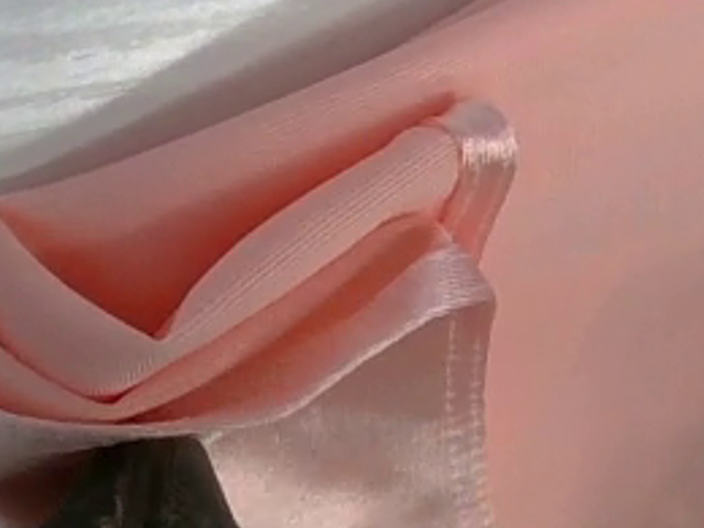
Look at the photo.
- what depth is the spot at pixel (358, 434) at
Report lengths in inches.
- 6.8 inches
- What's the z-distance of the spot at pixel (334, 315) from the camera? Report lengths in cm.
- 14.9 centimeters
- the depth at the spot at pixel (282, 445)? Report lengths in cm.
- 16.5 centimeters
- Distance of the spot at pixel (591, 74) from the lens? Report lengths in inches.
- 6.5 inches
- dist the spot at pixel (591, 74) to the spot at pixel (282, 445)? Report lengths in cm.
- 7.2 centimeters
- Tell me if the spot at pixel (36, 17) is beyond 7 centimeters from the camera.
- yes
